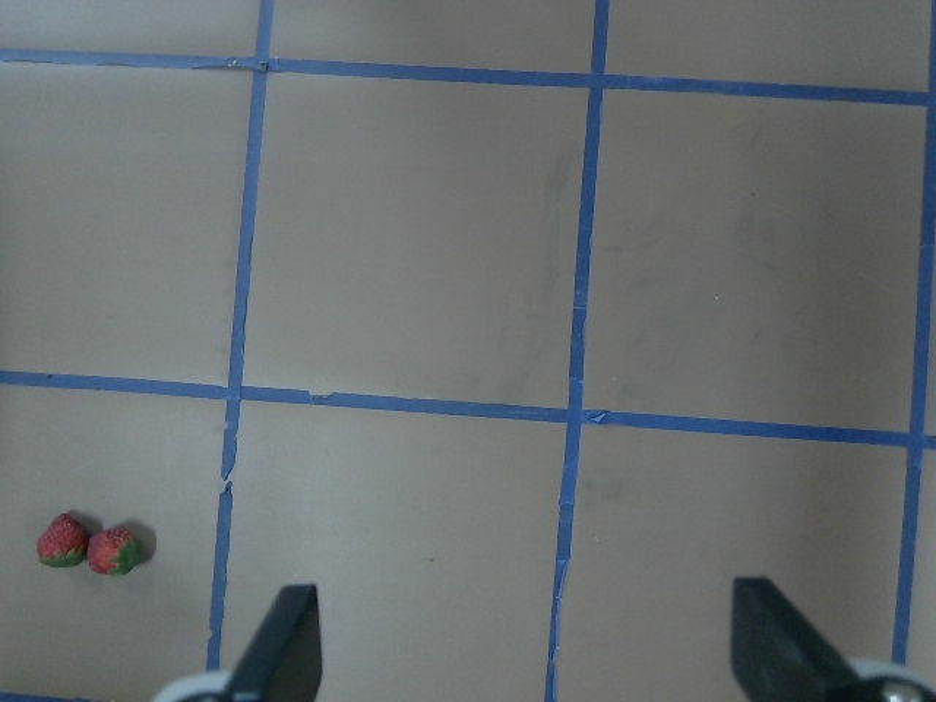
left/right shift for the red strawberry located at (63,541): left 29.7 centimeters
fingertip approach distance the red strawberry located at (63,541): 29.6 centimeters
